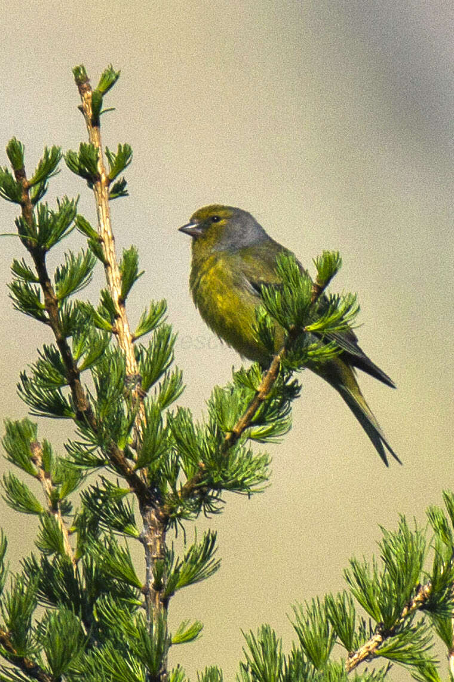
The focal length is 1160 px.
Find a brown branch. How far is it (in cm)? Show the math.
Position in the image: (132, 371)
Edges: (88, 81), (165, 673)
Size in the image = √((165 - 88)² + (673 - 81)²) = 597 px
Actual size ≈ 23.5 cm
Depth = focal length × actual size / size in the image = 1160 × 23.5 / 597 = 45.7 cm
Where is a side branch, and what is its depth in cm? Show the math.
Position in the image: (66, 350)
Edges: (14, 172), (142, 500)
Size in the image = √((142 - 14)² + (500 - 172)²) = 352 px
Actual size ≈ 12.6 cm
Depth = focal length × actual size / size in the image = 1160 × 12.6 / 352 = 41.5 cm
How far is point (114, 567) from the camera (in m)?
0.420
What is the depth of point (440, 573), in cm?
40.8
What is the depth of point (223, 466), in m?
0.421
